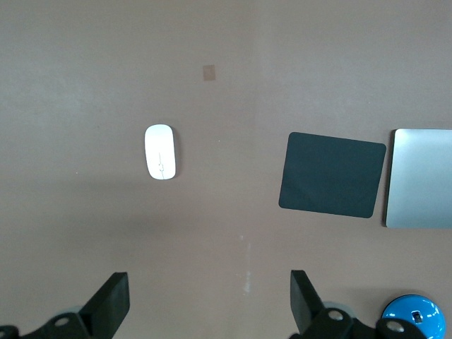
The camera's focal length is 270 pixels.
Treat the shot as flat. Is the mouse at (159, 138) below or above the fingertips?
above
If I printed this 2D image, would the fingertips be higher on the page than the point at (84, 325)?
yes
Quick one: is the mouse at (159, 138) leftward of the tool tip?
yes
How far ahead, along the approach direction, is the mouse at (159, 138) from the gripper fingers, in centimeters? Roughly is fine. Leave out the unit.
40
